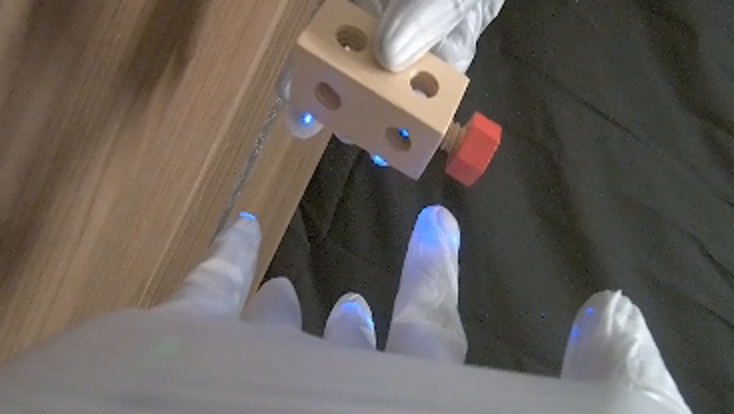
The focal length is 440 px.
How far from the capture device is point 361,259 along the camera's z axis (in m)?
0.720

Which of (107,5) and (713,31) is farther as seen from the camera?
(713,31)

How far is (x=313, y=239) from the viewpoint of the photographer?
72.5cm

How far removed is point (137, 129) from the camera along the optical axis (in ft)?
0.946

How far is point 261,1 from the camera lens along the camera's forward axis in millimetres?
363

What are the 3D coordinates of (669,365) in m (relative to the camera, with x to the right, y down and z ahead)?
(0.501, 0.242, 0.693)

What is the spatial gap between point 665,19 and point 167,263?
799mm

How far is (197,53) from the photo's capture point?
1.032 feet

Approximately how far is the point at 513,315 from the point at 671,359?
10.72 inches

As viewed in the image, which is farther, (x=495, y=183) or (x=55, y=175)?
(x=495, y=183)

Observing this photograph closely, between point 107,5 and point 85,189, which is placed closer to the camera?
point 107,5

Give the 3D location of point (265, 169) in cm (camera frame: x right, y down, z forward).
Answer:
(-11.4, -3.7, 51.7)

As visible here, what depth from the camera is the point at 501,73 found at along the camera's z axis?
0.736 m

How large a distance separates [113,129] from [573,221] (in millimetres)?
658

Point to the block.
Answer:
(379, 89)

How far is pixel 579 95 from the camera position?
0.730 meters

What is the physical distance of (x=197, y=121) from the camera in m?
0.348

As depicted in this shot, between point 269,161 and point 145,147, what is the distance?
0.219m
